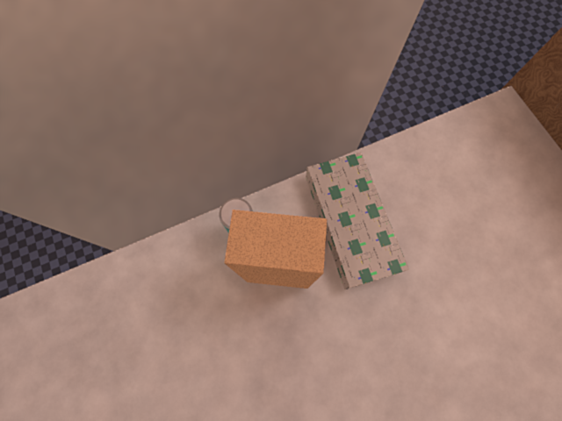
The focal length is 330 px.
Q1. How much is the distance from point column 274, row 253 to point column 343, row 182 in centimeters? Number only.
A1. 29.0

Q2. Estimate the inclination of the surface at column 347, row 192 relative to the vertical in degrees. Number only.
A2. 90

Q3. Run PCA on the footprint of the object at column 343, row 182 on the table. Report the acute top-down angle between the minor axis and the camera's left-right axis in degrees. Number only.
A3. 15

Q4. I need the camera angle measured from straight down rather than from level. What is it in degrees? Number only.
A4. 17

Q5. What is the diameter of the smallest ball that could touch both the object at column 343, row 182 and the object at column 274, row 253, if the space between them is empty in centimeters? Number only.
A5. 4.0

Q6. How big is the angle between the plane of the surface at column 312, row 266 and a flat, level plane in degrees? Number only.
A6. 0

